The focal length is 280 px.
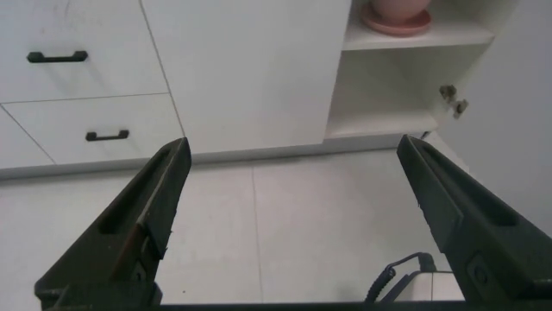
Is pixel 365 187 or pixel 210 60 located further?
pixel 365 187

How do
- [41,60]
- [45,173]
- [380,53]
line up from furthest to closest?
[380,53]
[45,173]
[41,60]

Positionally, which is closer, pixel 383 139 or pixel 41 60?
pixel 41 60

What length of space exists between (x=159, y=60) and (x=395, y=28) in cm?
53.6

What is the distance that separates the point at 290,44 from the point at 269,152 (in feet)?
1.307

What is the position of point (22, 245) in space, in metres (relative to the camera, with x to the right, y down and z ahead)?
(-0.670, 0.231, 0.763)

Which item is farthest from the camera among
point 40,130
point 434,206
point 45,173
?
point 45,173

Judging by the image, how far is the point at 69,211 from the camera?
82.6 cm

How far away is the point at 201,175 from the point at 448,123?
774 millimetres

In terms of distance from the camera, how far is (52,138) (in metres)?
0.733

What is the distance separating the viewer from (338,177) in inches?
35.96

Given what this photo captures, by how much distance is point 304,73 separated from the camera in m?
0.672

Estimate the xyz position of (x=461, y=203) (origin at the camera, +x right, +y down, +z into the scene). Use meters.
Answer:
(0.058, 0.014, 0.088)

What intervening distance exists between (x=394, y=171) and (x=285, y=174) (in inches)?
14.06

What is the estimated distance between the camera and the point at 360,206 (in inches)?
33.57

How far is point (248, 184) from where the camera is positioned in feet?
2.920

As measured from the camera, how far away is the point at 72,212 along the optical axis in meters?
0.824

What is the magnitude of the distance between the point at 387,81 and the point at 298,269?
0.719 m

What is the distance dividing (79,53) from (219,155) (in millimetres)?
451

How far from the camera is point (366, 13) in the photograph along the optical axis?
0.707 metres

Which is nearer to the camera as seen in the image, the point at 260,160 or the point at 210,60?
the point at 210,60

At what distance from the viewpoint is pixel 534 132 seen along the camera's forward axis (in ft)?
2.071

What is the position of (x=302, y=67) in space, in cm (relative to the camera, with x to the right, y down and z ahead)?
(6.4, -20.9, 65.8)
